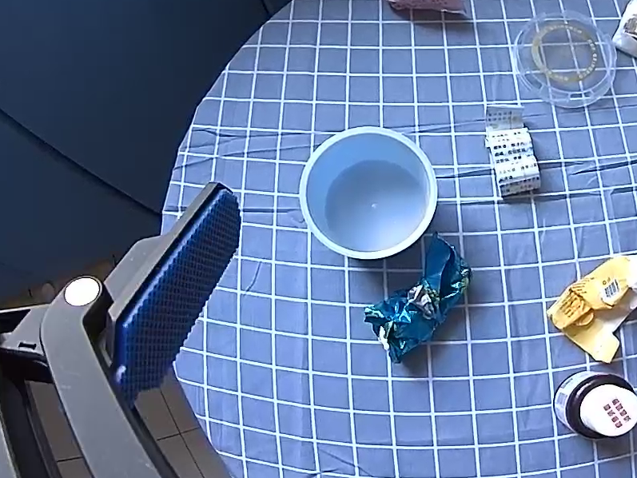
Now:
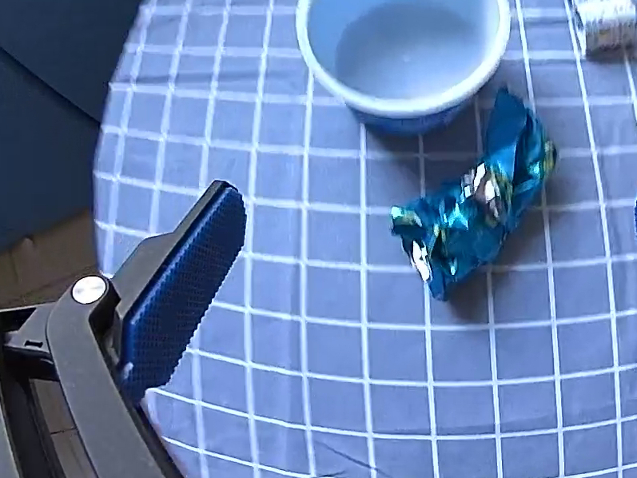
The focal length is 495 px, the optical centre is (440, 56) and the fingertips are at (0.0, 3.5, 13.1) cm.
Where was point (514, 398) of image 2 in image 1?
[445, 424]
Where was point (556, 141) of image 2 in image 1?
[473, 265]
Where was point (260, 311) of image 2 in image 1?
[282, 367]
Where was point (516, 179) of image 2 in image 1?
[442, 292]
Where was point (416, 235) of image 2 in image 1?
[381, 322]
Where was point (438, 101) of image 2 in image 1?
[390, 252]
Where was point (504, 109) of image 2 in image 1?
[437, 246]
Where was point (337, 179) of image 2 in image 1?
[330, 283]
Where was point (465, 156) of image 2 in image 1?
[414, 271]
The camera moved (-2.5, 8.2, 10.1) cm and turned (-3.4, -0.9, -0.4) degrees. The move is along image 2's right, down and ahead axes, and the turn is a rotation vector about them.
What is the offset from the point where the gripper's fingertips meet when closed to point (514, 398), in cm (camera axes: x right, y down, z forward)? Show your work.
In image 1: (445, 424)
Lens distortion: too large to triangulate
Depth ≈ 16.9 cm
Right of the camera ≈ 3.1 cm
Down from the camera ≈ 14.3 cm
From the fingertips = (right, down, depth) − fingertips = (3.1, 14.3, 16.9) − (0.0, 3.5, 13.1) = (3.1, 10.8, 3.8) cm
Between the fingers? no
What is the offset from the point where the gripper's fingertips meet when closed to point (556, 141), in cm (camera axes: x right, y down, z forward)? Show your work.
In image 1: (473, 265)
Lens distortion: too large to triangulate
Depth ≈ 22.4 cm
Right of the camera ≈ 5.4 cm
Down from the camera ≈ 4.0 cm
From the fingertips = (right, down, depth) − fingertips = (5.4, 4.0, 22.4) − (0.0, 3.5, 13.1) = (5.4, 0.5, 9.3) cm
Between the fingers? no
